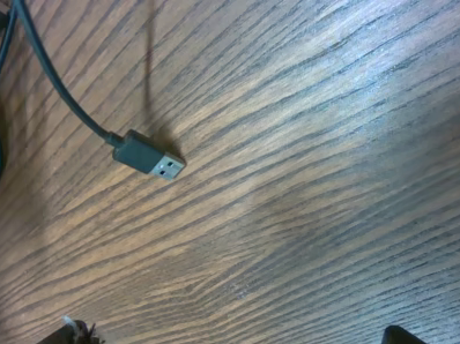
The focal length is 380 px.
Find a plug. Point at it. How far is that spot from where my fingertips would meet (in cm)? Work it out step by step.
Where the fingertips would meet: at (242, 343), depth ≈ 9.5 cm
Plug: at (155, 162), depth ≈ 17.2 cm
Ahead = object depth − fingertip depth = 17.2 − 9.5 = 7.7 cm
Right of the fingertips ≈ -4.0 cm
Down from the fingertips ≈ -5.5 cm
Distance = √(ahead² + right² + down²) = √(7.7² + (-4.0)² + (-5.5)²) = 10.3 cm
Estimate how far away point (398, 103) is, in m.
0.136
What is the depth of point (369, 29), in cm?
13.3
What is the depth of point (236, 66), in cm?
15.6
